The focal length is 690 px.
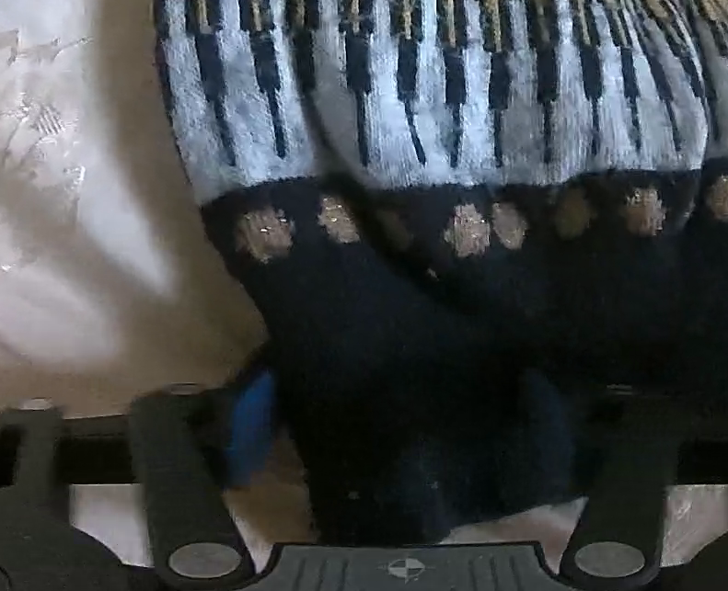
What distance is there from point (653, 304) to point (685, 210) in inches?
0.98

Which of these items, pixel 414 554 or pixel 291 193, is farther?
pixel 291 193

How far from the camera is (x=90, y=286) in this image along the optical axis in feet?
0.420

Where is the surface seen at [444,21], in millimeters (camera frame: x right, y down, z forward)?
(18, -61, 145)

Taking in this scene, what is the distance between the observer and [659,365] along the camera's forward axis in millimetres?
153

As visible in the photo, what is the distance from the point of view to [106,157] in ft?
0.432

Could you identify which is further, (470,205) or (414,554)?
(470,205)

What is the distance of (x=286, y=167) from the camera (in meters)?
0.137

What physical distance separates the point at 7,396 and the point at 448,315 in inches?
3.60

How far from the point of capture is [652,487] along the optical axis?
75 mm

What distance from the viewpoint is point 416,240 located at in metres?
0.141

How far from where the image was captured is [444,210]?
5.58 inches

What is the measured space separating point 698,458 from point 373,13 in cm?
11.1

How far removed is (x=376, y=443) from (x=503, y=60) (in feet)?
0.291

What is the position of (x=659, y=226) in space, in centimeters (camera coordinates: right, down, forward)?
(7.0, -1.5, 15.2)

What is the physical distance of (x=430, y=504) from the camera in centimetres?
13.8

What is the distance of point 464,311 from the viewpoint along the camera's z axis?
143 millimetres

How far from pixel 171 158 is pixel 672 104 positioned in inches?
4.73

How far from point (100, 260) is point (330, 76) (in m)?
0.061

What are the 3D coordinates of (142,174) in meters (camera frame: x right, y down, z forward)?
(-0.045, -0.024, 0.133)

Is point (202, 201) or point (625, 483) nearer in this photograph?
point (625, 483)
